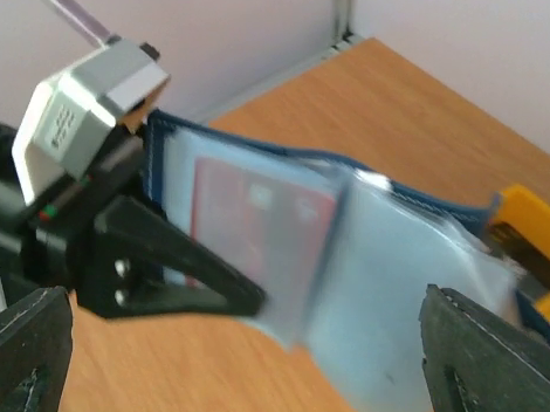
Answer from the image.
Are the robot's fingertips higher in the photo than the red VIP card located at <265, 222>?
no

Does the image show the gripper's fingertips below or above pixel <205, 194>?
below

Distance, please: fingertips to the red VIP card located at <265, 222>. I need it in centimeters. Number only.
8.5

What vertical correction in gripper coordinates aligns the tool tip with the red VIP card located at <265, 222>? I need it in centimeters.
down: 3.2

